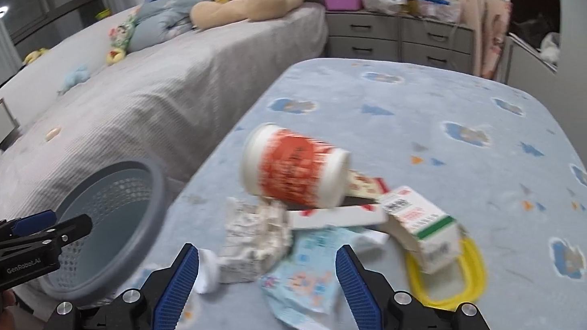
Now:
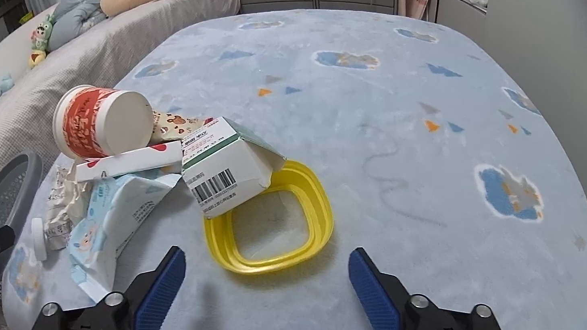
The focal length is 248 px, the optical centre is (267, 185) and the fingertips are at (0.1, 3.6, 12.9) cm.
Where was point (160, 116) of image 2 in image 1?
[348, 172]
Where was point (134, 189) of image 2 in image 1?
[356, 243]
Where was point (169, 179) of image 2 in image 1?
[376, 236]
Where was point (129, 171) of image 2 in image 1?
[343, 225]
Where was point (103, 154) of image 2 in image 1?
[314, 205]
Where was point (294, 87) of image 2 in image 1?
[438, 159]
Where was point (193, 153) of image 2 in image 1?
[414, 223]
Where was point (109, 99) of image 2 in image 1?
[334, 157]
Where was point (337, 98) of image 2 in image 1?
[470, 175]
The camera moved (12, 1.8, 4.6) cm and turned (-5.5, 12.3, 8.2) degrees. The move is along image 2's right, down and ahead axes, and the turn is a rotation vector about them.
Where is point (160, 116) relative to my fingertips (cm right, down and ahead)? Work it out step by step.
In image 1: (348, 172)
Lens distortion: too large to triangulate
Depth ≈ 20.1 cm
Right of the camera ≈ -9.6 cm
Down from the camera ≈ -6.2 cm
From the fingertips = (right, down, depth) − fingertips = (-9.6, -6.2, 20.1) − (0.1, 3.6, 12.9) = (-9.7, -9.8, 7.2) cm
Between the fingers? no
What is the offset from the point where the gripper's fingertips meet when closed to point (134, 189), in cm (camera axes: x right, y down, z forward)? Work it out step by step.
In image 1: (356, 243)
Lens distortion: too large to triangulate
Depth ≈ 14.5 cm
Right of the camera ≈ -8.7 cm
Down from the camera ≈ 0.3 cm
From the fingertips = (right, down, depth) − fingertips = (-8.7, 0.3, 14.5) − (0.1, 3.6, 12.9) = (-8.8, -3.3, 1.6) cm
Between the fingers? no
